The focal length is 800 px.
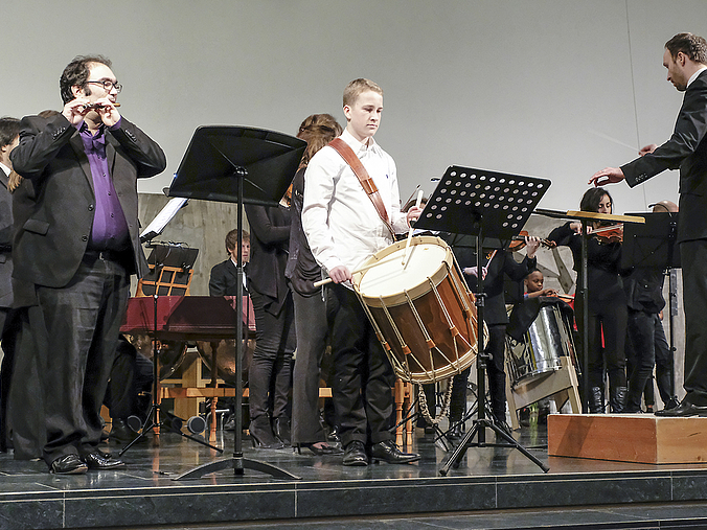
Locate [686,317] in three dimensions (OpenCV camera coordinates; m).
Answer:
(1.61, 0.25, 3.86)

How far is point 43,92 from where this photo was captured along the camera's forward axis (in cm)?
707

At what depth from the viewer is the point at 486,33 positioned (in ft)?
27.9

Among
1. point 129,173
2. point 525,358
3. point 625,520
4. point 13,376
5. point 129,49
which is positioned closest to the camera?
point 625,520

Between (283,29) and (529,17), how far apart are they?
107 inches

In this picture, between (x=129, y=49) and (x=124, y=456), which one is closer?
(x=124, y=456)

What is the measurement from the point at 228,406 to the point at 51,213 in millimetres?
3793

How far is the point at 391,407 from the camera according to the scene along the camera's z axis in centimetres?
363

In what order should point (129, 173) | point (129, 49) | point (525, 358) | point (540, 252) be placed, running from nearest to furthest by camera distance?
point (129, 173), point (525, 358), point (129, 49), point (540, 252)

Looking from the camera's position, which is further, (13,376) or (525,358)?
(525,358)

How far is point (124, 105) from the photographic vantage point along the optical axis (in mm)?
7393

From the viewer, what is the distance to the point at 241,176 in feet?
10.3

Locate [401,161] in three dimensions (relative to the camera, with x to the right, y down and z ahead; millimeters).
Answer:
(486, -1056, 8197)

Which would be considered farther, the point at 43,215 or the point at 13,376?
the point at 13,376

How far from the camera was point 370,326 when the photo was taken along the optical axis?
3.52 m

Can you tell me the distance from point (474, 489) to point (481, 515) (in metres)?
0.10

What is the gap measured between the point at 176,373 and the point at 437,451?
3.31m

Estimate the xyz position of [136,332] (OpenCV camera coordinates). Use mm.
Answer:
(-1442, 452, 5367)

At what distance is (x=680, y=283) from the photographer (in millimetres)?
8354

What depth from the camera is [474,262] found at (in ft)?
18.1

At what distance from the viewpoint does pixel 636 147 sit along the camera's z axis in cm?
889

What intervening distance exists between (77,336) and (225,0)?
5239 mm

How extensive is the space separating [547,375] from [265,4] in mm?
4437
